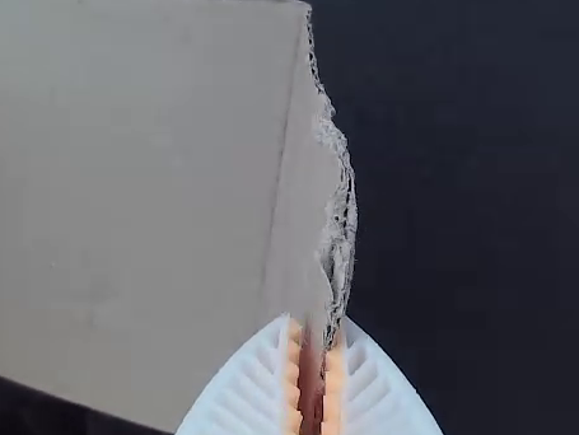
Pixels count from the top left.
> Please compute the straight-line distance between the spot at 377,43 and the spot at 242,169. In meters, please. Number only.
0.14
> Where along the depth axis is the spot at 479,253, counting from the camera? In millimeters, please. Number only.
284
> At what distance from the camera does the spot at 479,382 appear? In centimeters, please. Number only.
27
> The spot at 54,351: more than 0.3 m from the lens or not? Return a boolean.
false
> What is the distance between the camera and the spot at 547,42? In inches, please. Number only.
12
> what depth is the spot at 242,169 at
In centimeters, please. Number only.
19
